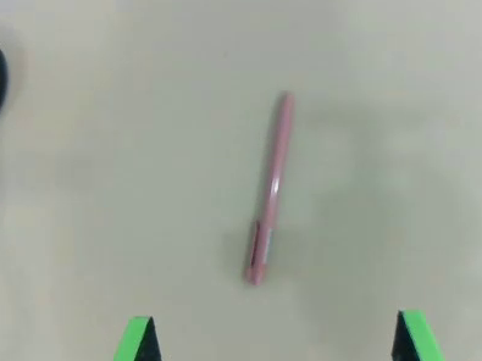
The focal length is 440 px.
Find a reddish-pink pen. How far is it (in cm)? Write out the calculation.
Location: (273, 192)
Opposite edges: (252, 283), (292, 96)
Size in the image = √((292 − 252)² + (283 − 96)²) = 191 px
Actual size ≈ 13.7 cm
Distance from the camera = focal length × actual size / size in the image = 440 × 13.7 / 191 = 31.6 cm
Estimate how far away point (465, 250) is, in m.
0.330
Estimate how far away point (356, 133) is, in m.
0.316
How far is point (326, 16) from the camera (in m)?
0.305
